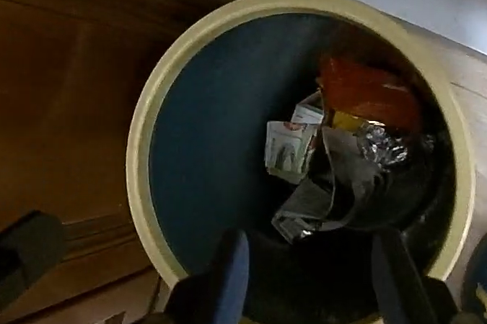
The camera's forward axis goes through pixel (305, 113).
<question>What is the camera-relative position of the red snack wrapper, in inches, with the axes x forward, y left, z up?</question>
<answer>(15.0, -2.0, 1.2)</answer>
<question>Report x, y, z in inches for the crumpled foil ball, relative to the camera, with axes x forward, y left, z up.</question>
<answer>(14.8, -2.7, -0.7)</answer>
